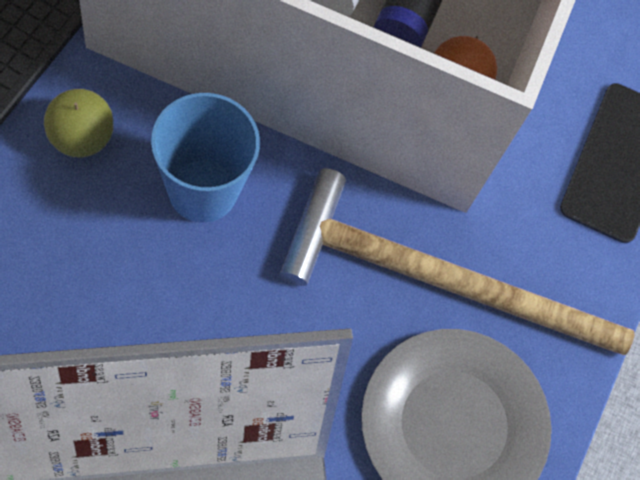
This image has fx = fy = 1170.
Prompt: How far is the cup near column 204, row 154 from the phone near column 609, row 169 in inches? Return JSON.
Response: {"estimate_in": 15.5}

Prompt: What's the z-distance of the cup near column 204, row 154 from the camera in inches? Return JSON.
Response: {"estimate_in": 42.9}

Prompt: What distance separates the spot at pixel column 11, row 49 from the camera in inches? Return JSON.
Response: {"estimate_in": 43.4}

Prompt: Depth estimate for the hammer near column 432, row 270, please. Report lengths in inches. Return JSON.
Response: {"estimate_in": 41.9}

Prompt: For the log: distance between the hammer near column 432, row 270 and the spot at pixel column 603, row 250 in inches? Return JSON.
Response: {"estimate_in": 7.0}

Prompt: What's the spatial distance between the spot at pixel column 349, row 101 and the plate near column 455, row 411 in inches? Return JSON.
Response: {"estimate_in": 11.5}

